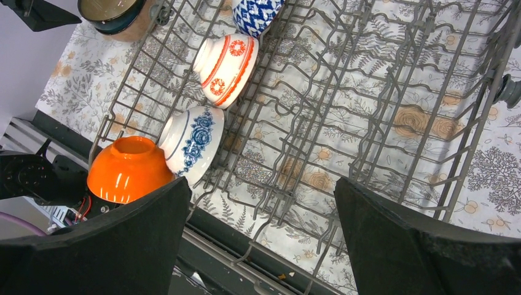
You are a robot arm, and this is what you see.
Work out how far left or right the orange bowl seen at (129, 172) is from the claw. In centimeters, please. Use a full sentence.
The horizontal offset in the image from the tool tip to the orange bowl is 17.3 centimetres left.

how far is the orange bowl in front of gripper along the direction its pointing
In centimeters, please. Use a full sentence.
Along where the gripper points, the separation between its tips and the orange bowl is 11.7 centimetres.

